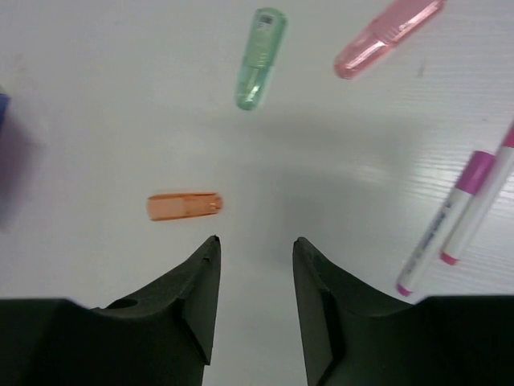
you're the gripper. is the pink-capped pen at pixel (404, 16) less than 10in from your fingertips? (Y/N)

Y

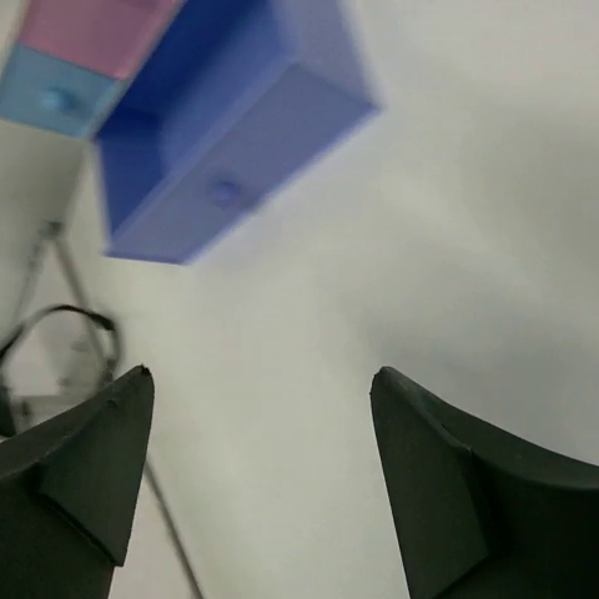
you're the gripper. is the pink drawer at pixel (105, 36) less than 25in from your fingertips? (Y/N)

Y

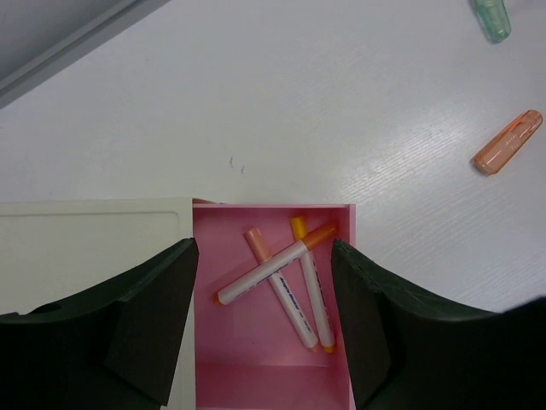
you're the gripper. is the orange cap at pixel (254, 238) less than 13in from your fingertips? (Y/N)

Y

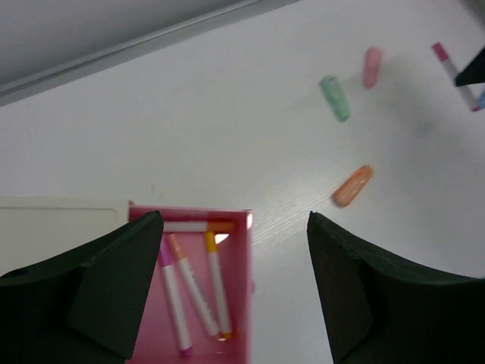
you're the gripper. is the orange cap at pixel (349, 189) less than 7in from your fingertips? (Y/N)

N

